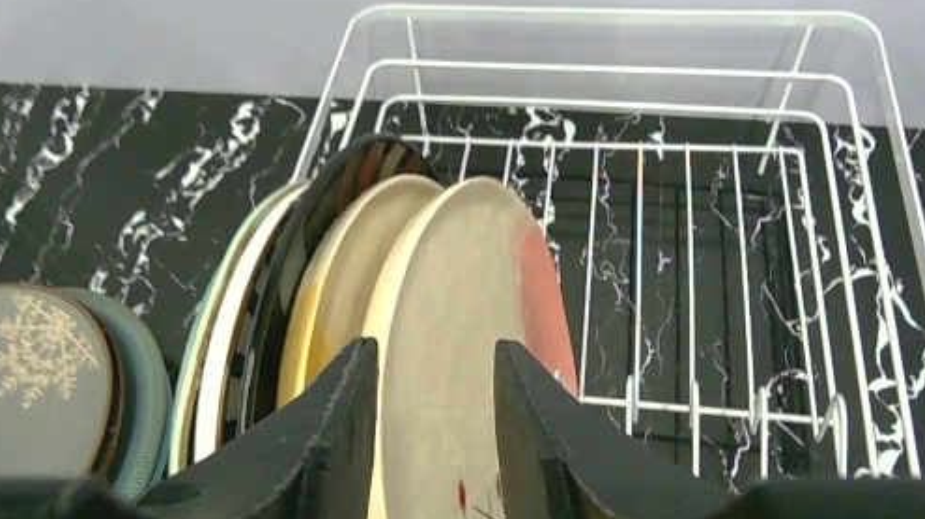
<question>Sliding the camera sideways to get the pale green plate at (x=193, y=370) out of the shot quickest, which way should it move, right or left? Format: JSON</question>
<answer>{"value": "right"}</answer>
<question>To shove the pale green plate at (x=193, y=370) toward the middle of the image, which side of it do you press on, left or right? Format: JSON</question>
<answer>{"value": "left"}</answer>
